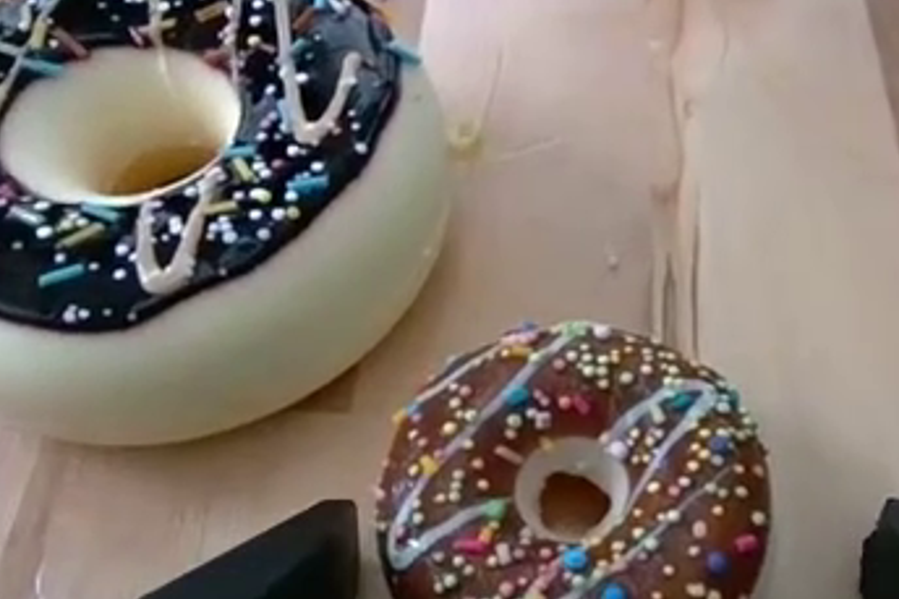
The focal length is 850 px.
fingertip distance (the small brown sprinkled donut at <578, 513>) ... 1.1 cm.
